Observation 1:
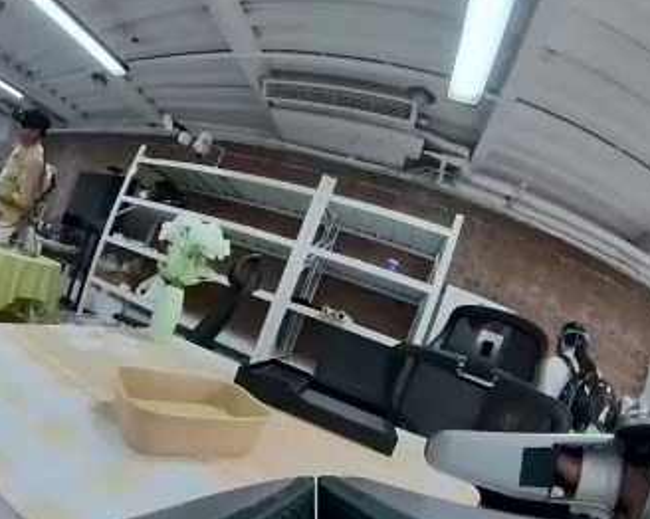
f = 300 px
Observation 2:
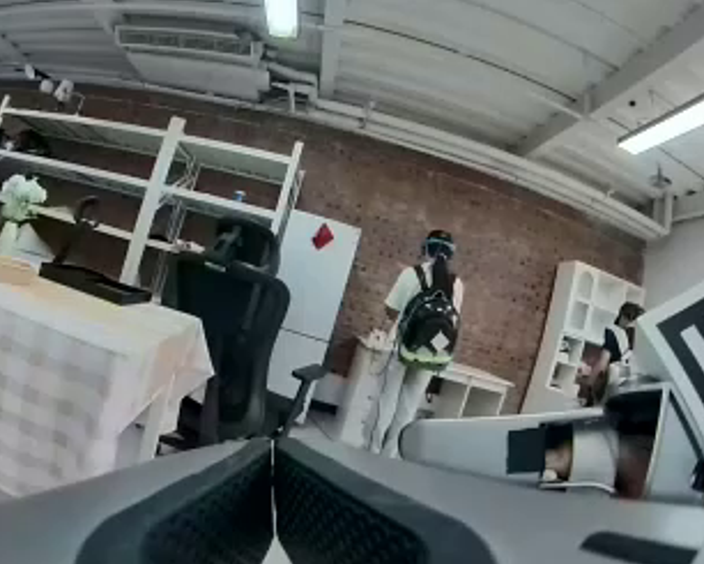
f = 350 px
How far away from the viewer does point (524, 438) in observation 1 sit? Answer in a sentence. The distance between the camera and point (524, 438) in observation 1 comes out to 0.11 m.
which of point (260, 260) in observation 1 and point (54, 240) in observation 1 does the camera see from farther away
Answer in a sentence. Of point (260, 260) in observation 1 and point (54, 240) in observation 1, the one farther from the camera is point (54, 240) in observation 1.
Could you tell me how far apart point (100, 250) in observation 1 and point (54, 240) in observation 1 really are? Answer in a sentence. Measured in 3D, the distance from point (100, 250) in observation 1 to point (54, 240) in observation 1 is 1.13 m.
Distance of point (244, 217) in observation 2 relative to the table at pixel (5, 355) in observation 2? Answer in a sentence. In the real scene, the table at pixel (5, 355) in observation 2 and point (244, 217) in observation 2 are separated by 2.33 m, point to point.
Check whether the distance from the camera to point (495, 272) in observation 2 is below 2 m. no
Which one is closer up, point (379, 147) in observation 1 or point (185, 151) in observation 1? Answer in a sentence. Between point (379, 147) in observation 1 and point (185, 151) in observation 1, the one more in the foreground is point (379, 147) in observation 1.
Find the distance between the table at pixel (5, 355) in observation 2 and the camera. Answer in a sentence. The distance from the camera to the table at pixel (5, 355) in observation 2 is 0.41 m.
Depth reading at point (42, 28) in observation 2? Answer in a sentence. Point (42, 28) in observation 2 sits 2.19 m from the camera.
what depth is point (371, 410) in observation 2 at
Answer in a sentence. The depth at point (371, 410) in observation 2 is 2.39 m.
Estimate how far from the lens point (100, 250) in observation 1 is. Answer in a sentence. The z-distance from the camera to point (100, 250) in observation 1 is 2.49 m.
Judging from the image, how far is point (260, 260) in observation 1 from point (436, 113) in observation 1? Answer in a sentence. distance from point (260, 260) in observation 1 to point (436, 113) in observation 1 is roughly 2.06 m
